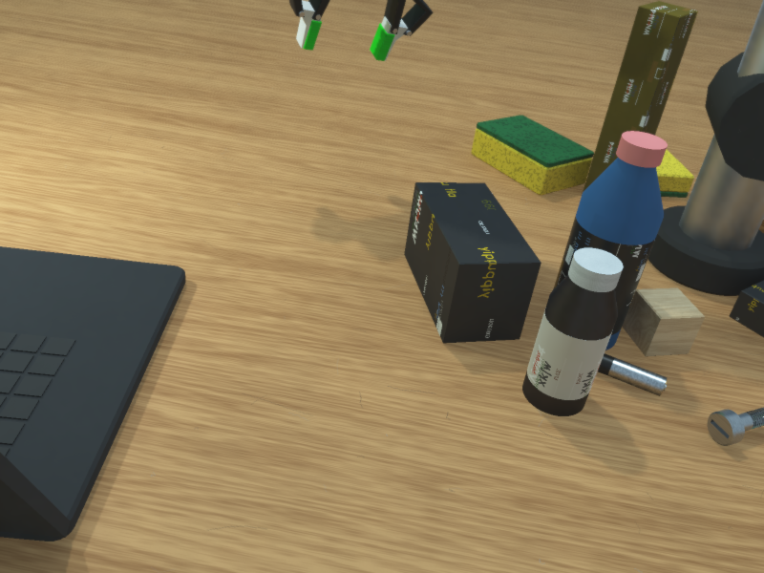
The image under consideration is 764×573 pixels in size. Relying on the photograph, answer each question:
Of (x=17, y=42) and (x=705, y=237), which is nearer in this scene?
(x=705, y=237)

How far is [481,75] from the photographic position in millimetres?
1078

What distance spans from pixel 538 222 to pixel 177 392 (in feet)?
1.311

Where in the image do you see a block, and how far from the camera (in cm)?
(663, 322), 53.0 cm

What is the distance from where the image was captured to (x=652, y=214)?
48.6cm

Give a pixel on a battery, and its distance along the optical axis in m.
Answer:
(632,374), 0.511 m

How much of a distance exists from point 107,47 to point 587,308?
82.3 cm

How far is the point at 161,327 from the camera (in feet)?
1.640

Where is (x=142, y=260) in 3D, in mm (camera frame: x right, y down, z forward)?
(-192, -21, 578)

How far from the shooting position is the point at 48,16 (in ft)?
3.525

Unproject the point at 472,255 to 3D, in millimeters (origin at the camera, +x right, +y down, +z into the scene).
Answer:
(63, -22, 504)

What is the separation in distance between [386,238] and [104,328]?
262 mm

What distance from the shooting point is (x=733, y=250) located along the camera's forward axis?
63.2 centimetres

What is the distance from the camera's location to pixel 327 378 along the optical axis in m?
0.488

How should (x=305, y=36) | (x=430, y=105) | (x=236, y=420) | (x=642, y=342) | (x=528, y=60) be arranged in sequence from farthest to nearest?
(x=528, y=60) > (x=430, y=105) > (x=305, y=36) > (x=642, y=342) > (x=236, y=420)

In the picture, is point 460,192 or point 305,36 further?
point 305,36

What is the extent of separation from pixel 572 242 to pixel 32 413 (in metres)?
0.370

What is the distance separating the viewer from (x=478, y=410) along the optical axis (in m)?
0.479

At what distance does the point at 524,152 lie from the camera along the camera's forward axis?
760 millimetres
